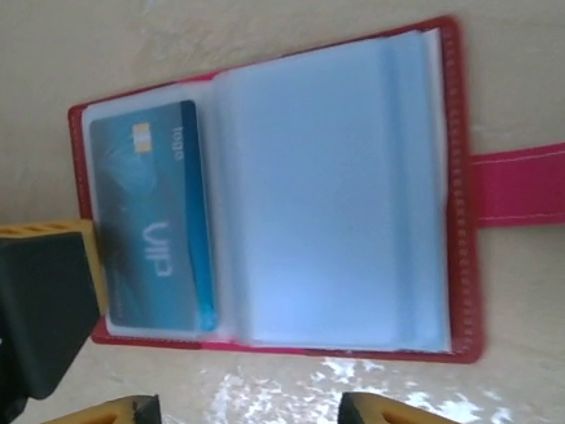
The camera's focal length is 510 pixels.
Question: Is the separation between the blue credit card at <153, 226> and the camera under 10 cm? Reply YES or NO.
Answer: NO

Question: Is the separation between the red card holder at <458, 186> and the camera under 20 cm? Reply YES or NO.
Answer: YES

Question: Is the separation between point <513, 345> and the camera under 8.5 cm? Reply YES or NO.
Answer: NO

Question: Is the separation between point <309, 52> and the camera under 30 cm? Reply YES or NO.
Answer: YES

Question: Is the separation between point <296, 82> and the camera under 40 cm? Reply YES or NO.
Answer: YES

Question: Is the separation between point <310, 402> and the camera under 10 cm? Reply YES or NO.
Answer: NO

